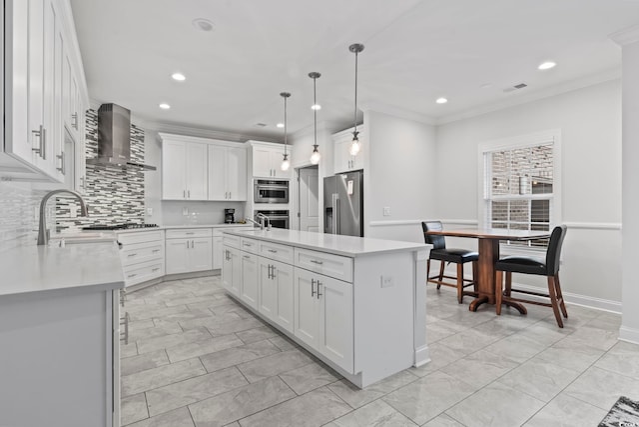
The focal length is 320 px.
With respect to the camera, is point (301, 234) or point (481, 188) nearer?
point (301, 234)

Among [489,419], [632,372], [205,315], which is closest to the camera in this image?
[489,419]

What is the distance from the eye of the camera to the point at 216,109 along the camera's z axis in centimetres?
474

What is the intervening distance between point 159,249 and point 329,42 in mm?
3886

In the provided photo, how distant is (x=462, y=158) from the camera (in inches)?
195

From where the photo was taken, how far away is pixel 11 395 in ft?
2.97

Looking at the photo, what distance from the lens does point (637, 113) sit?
2.65m

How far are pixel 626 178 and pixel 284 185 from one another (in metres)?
4.89

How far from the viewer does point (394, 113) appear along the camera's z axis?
15.5 feet

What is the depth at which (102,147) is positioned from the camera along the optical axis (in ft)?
14.6

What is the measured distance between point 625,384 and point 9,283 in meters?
3.22

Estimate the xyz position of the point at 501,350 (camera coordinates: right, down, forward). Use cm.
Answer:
(145, 109, 253)

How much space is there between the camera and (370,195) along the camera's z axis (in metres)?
4.52

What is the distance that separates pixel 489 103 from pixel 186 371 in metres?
4.81

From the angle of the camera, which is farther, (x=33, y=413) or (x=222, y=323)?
(x=222, y=323)

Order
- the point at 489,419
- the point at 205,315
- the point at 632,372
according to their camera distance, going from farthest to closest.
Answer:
the point at 205,315 → the point at 632,372 → the point at 489,419

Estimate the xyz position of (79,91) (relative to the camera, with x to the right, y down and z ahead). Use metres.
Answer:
(-2.41, -1.22, 3.20)

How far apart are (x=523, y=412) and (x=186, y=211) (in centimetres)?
551

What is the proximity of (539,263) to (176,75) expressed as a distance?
4.24 metres

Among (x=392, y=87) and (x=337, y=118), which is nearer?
(x=392, y=87)

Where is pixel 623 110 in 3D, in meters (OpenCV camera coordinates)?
(2.62, -0.89, 2.75)

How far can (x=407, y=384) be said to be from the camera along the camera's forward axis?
2.05 metres

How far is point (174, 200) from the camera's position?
218 inches
